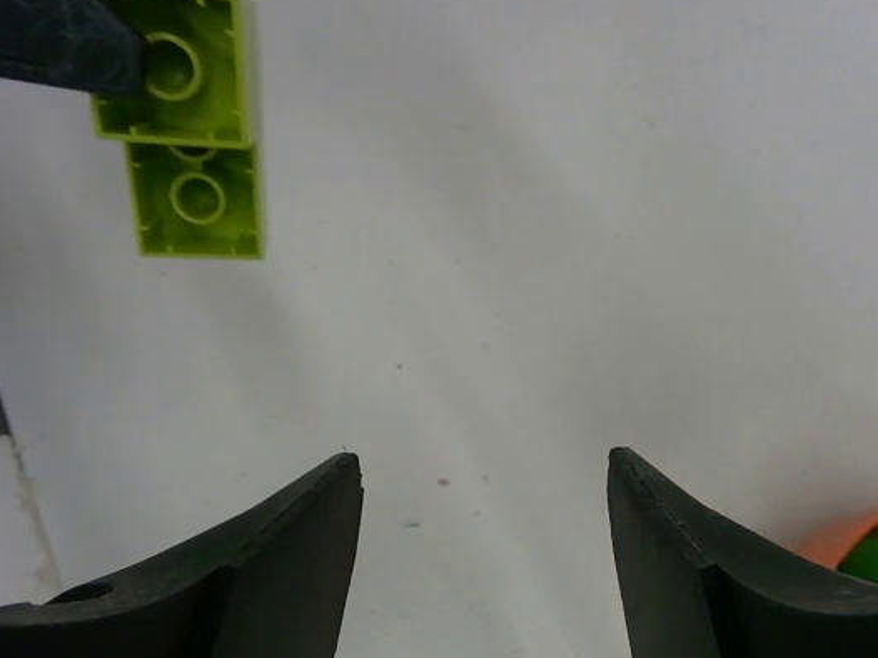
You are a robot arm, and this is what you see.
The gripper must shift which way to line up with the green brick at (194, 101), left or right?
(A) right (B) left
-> B
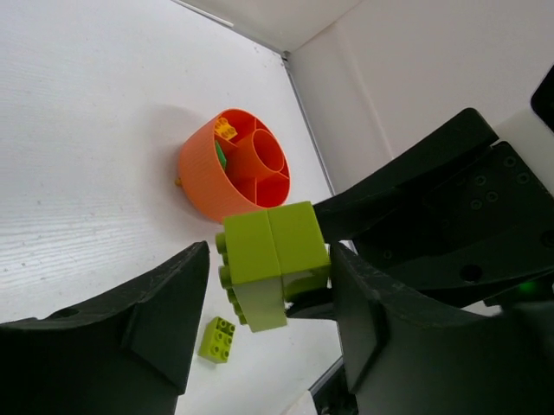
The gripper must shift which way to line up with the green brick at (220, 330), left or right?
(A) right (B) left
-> B
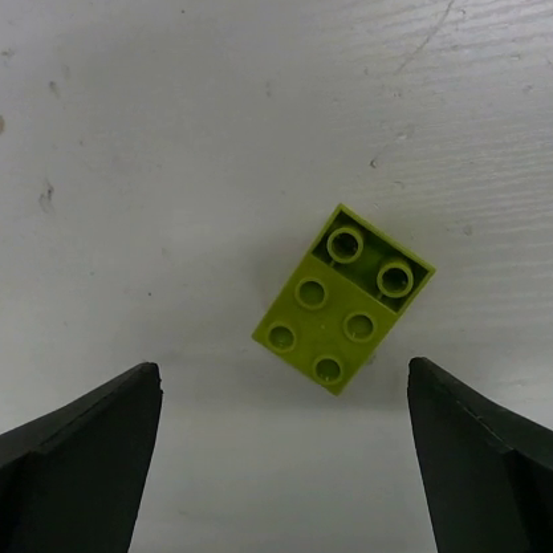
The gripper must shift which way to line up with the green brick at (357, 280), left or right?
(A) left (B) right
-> B
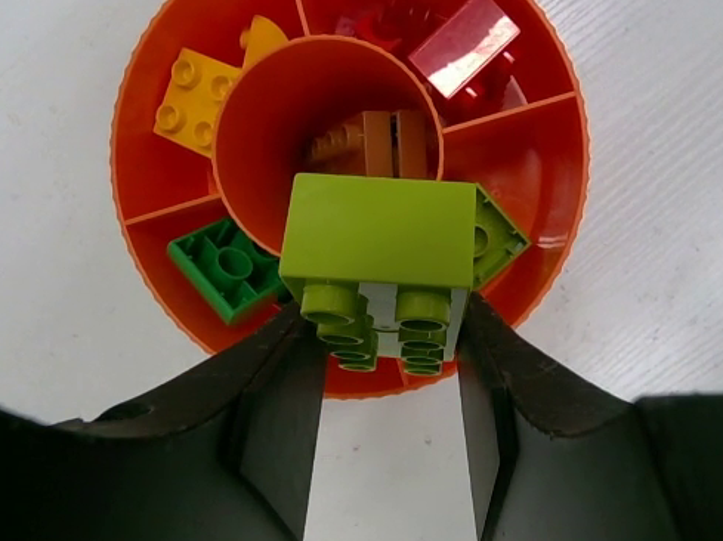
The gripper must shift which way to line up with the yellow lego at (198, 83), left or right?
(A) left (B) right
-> A
